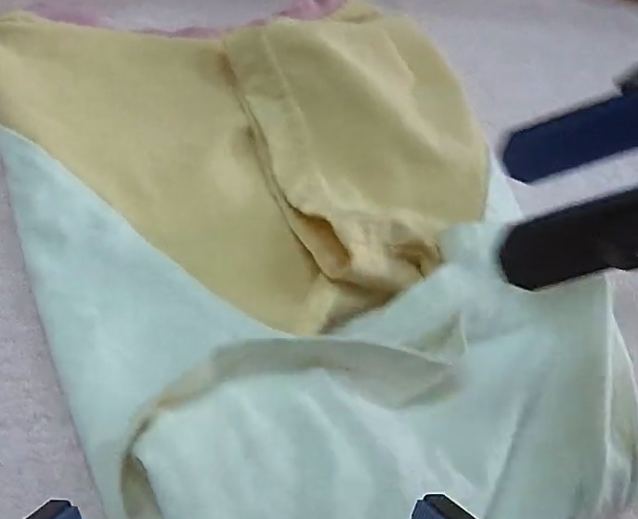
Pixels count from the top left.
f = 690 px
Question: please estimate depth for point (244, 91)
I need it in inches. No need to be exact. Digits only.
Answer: 11

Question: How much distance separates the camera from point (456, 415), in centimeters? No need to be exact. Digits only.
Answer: 24

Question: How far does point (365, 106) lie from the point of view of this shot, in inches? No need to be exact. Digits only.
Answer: 11

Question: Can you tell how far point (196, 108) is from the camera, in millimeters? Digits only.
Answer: 280

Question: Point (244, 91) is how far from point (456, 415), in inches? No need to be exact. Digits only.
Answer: 6

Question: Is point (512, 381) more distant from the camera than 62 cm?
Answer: no

